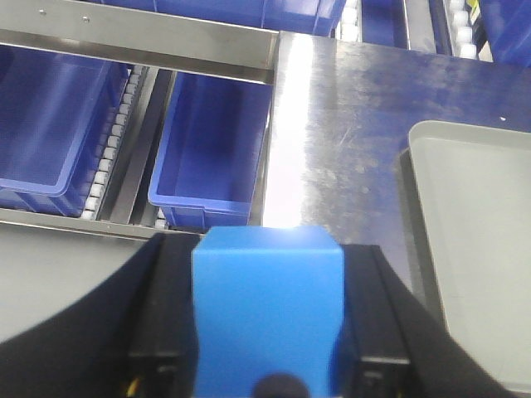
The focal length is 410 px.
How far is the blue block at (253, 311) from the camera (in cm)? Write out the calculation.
Actual size ≈ 3.2 cm
Edge pixels: (195, 312), (343, 311)
Size in the image = sqrt((343 - 195)^2 + (312 - 311)^2) = 148 px
Depth = focal length * actual size / size in the image = 410 * 3.2 / 148 = 8.9 cm
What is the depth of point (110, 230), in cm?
98.7
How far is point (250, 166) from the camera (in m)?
1.041
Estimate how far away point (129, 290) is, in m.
0.086
